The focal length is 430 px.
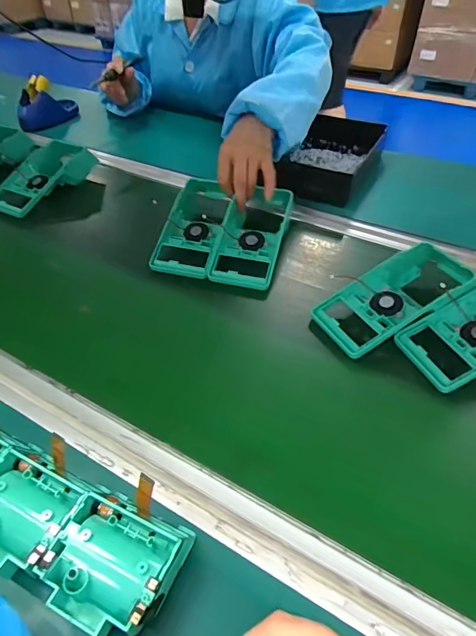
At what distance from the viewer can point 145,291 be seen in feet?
2.103

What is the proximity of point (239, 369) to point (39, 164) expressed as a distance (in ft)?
1.613

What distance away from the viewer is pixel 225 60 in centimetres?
85.2

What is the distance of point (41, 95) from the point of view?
2.885ft

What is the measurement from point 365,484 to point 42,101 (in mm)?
1001

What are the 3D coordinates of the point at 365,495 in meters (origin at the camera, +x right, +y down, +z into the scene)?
(0.232, 0.322, 0.791)

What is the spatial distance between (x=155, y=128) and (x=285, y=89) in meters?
0.416

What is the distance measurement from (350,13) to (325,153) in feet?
4.169

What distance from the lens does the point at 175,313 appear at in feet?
2.251

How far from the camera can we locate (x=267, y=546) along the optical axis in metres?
0.311

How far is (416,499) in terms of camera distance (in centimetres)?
78.1

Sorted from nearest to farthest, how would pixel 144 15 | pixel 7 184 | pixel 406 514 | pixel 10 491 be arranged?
pixel 10 491 → pixel 7 184 → pixel 406 514 → pixel 144 15

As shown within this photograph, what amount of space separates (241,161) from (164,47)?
0.544 metres

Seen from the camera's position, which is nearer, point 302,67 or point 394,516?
point 302,67

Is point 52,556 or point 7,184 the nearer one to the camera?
point 52,556

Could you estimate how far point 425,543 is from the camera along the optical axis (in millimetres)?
769

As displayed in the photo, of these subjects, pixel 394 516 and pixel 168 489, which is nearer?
pixel 168 489

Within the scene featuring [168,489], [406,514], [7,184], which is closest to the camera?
[168,489]

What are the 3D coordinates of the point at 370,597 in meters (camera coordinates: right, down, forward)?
(0.088, 0.185, 0.290)

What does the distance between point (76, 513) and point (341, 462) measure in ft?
1.961

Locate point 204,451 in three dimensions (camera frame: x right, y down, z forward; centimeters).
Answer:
(-6.0, 23.7, 76.6)

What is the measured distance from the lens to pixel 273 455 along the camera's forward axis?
2.570ft

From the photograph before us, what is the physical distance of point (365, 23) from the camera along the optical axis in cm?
174.3
